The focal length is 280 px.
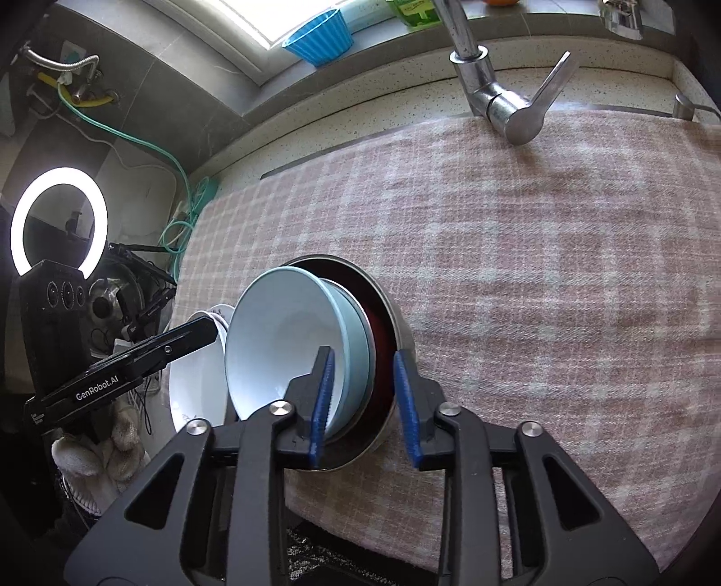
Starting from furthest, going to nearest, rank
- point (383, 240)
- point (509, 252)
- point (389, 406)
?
point (383, 240) → point (509, 252) → point (389, 406)

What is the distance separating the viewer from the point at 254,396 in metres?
0.170

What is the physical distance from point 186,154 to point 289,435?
781 mm

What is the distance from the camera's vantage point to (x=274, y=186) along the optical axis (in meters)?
0.381

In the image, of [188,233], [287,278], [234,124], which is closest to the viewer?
[287,278]

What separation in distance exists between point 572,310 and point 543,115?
15.7cm

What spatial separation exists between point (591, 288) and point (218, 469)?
0.734 feet

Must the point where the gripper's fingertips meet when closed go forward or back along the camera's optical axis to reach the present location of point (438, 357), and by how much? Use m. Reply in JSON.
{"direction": "forward", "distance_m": 0.065}

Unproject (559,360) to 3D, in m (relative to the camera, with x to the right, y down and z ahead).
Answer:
(0.133, 0.050, 0.147)

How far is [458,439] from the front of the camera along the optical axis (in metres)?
0.064

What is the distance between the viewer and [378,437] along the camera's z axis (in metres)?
0.136

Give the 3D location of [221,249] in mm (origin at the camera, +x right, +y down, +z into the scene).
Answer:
(-227, -57, 409)

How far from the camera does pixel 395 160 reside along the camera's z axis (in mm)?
270

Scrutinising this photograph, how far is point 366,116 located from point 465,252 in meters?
0.298

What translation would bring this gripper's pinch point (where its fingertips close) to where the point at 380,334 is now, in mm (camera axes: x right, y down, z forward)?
(9, -10, 17)

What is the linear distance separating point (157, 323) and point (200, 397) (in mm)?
395

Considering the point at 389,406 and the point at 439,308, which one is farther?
the point at 439,308

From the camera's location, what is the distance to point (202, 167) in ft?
2.025

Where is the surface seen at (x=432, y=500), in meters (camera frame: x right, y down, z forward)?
(0.054, 0.163, 0.159)

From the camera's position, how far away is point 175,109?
409 millimetres

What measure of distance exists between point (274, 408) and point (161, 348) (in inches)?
4.79

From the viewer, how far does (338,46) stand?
0.309m

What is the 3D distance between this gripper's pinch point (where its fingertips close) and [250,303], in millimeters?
94

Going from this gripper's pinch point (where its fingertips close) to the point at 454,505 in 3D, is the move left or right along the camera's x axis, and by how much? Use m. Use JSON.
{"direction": "right", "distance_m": 0.019}

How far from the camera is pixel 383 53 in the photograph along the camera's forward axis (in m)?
0.296

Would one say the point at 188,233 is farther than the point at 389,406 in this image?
Yes

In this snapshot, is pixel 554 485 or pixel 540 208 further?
pixel 540 208
